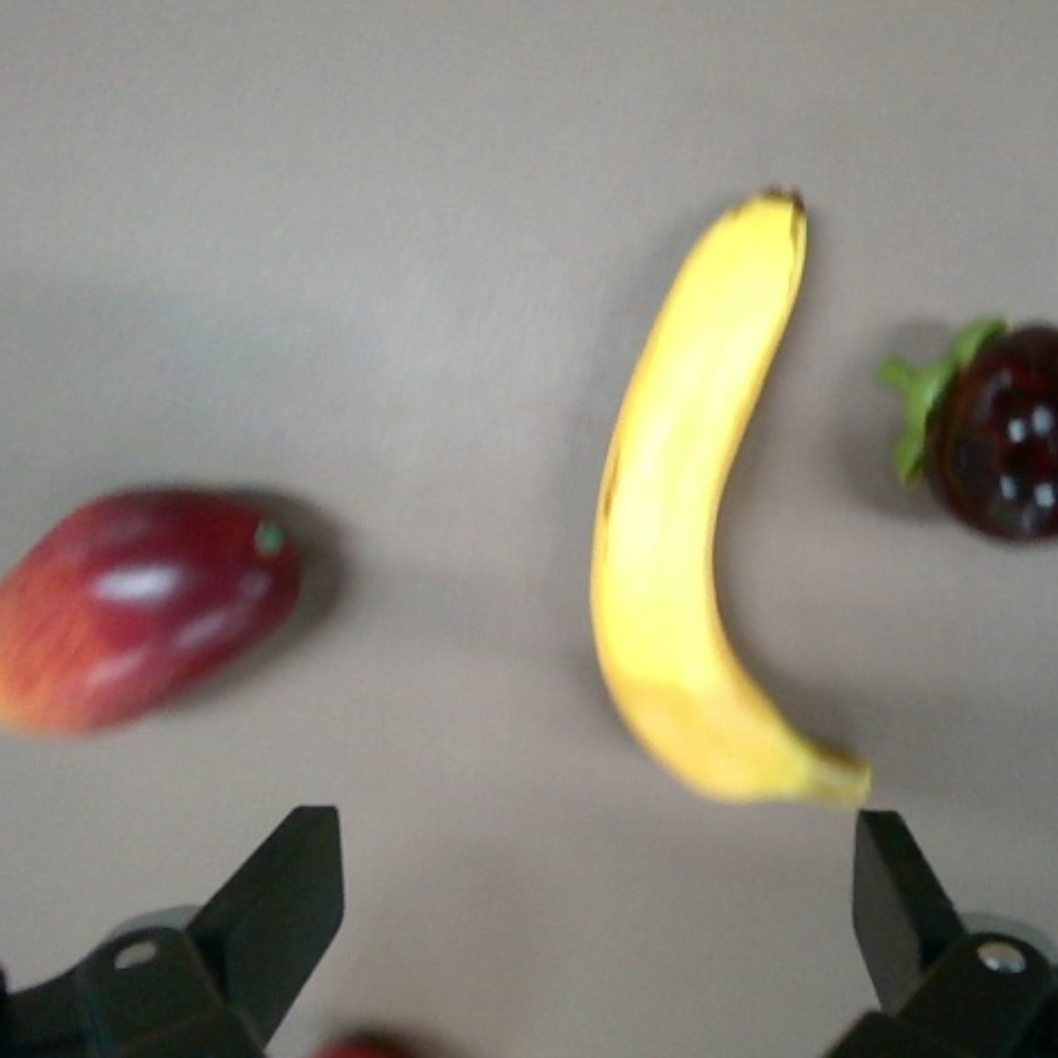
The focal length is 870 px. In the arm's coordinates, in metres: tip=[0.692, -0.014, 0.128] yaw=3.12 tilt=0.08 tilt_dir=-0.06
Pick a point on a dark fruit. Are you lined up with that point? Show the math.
Dark fruit: at (1027, 430)
Going straight down, the gripper lands at: (644, 707)
Offset right in the picture ≈ 0.104 m
Offset up in the picture ≈ 0.080 m
Picture right, in the arm's axes = (cos(yaw), sin(yaw)) = (cos(3.12), sin(3.12)) = (-1.000, 0.022)
Picture up, in the arm's axes = (-sin(yaw), cos(yaw)) = (-0.022, -1.000)
Move = offset right × picture right + offset up × picture up = 0.104 × (-1.000, 0.022) + 0.080 × (-0.022, -1.000) = (-0.106, -0.078) m
Target = tip + move = (0.692, -0.014) + (-0.106, -0.078) = (0.586, -0.092) m
Distance to move = √((-0.106)² + (-0.078)²) = 0.132 m
Lined up (within 0.02 m)? 0.132 ≥ 0.02, so no
